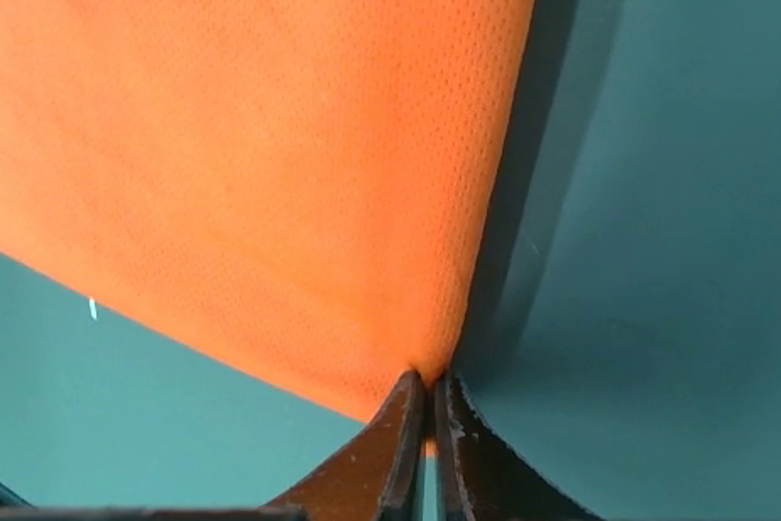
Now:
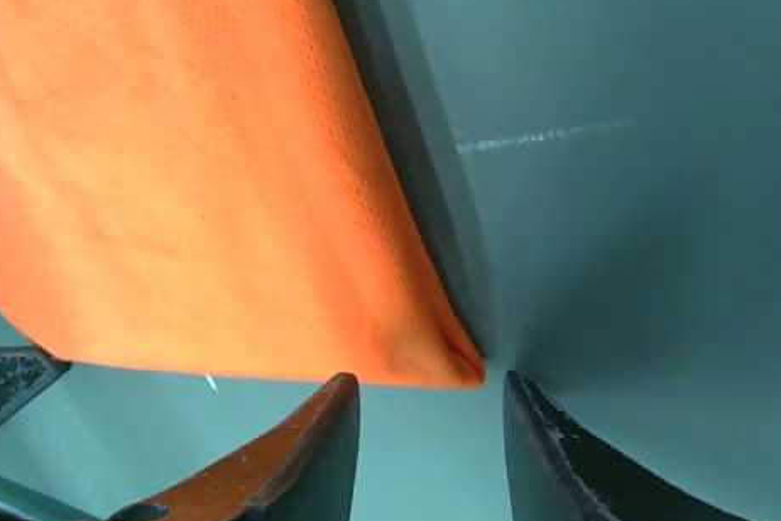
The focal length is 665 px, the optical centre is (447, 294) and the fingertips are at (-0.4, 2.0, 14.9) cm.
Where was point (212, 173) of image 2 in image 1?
[268, 162]
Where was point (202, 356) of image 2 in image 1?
[128, 295]
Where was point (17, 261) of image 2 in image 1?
out of view
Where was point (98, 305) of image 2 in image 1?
out of view
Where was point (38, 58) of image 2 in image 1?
out of view
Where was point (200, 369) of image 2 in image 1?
[101, 297]
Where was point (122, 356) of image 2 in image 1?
out of view
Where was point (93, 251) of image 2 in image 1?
[34, 125]
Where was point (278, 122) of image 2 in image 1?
[388, 181]
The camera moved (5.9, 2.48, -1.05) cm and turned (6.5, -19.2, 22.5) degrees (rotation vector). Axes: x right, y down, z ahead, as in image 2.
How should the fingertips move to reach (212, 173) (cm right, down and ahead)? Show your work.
In image 1: (268, 162)
Lens distortion: small
Corrected for the turn = (268, 162) rotated by (-6.5, 19.2, -22.5) degrees = (470, 273)
Parallax in x = 470 - 212 = 258 px
Pixels from centre = 470 - 447 = 23 px
Depth = (focal length * move right - pixels from centre * move ahead) / parallax = (665 * 5.9 - 23 * (-1.05)) / 258 = (3923.5 - (-24.15)) / 258 = 3947.65 / 258 = 15.3 cm
Right of the camera = (x - centre x) * depth / focal length = (212 - 447) * 15.3 / 665 = -5.4 cm
Down from the camera = (y - centre y) * depth / focal length = (173 - 294) * 15.3 / 665 = -2.8 cm
From the fingertips = (right, down, depth) - fingertips = (-5.4, -2.8, 15.3) - (-0.4, 2.0, 14.9) = (-5.0, -4.8, 0.4) cm
If I closed now, would that point be between the fingertips? no
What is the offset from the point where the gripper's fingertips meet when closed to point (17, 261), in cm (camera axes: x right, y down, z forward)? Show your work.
In image 1: out of view, so can't triangulate
Depth by eye ≈ 23.9 cm
Right of the camera ≈ -15.7 cm
Down from the camera ≈ -1.2 cm
From the fingertips = (right, down, depth) - fingertips = (-15.7, -1.2, 23.9) - (-0.4, 2.0, 14.9) = (-15.3, -3.2, 9.0) cm
If I closed now, would that point be between the fingertips? no
